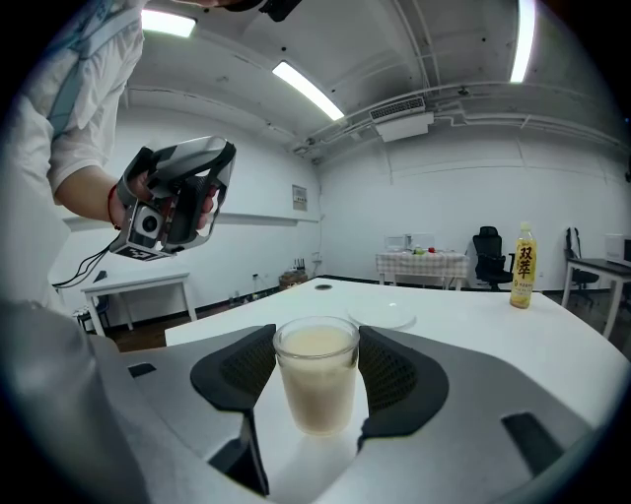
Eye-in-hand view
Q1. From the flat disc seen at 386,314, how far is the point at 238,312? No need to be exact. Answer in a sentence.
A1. The real-world distance between the flat disc seen at 386,314 and the point at 238,312 is approximately 0.4 m.

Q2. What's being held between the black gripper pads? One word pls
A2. Cup

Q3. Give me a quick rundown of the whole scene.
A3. A gripper with black pads is holding a clear cup of pale, milky liquid over a white table, with a white plate and a yellow-labelled bottle also on the table. On the left, a person in a light shirt is holding another handheld gripper device. Behind are white walls, a table with a checked cloth, black office chairs and strip lights on the ceiling.

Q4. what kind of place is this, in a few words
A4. Indoor lab or office room

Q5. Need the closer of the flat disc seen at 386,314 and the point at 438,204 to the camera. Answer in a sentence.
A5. In the comparison between the flat disc seen at 386,314 and the point at 438,204, the closer to the camera is the flat disc seen at 386,314.

